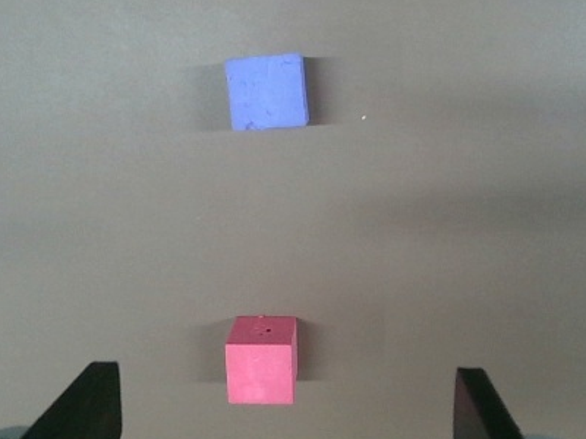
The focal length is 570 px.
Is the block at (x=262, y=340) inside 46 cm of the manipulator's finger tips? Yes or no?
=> Yes
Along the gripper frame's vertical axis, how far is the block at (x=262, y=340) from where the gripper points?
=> Down by 11.0 cm
